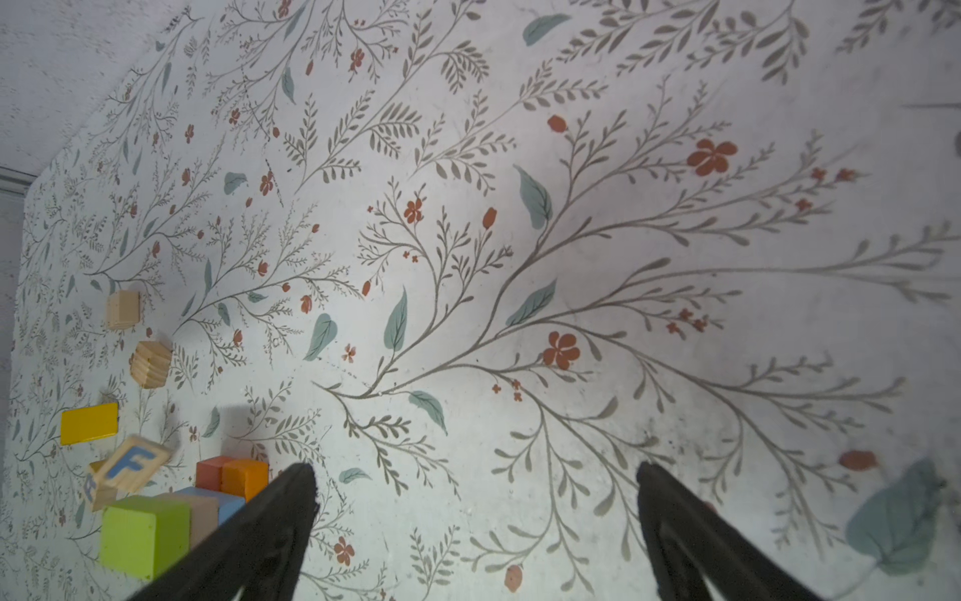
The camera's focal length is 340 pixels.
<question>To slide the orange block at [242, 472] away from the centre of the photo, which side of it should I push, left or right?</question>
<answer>right</answer>
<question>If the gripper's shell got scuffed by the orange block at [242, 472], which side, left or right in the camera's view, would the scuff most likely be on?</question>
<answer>left</answer>
